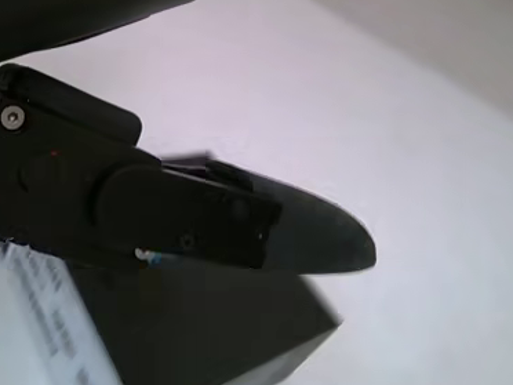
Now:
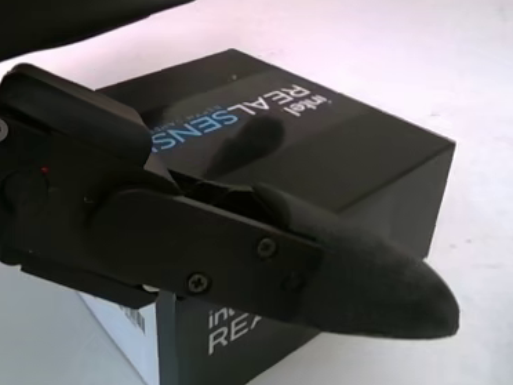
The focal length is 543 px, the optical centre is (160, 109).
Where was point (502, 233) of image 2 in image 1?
[343, 358]
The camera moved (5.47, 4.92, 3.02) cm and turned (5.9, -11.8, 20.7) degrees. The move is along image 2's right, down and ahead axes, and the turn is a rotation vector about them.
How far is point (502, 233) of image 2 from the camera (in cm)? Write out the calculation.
Same point in image 1: (343, 358)
Lens distortion: small
With the camera's turn undone = (343, 358) rotated by (-5.9, 11.8, -20.7) degrees = (596, 344)
Parallax in y = 344 - 233 = 111 px
Pixels from centre = 344 - 109 = 235 px
Depth = (focal length × move down - pixels from centre × move ahead) / parallax = (543 × 4.92 - 235 × 3.02) / 111 = (2671.56 - 709.7) / 111 = 1961.86 / 111 = 17.7 cm
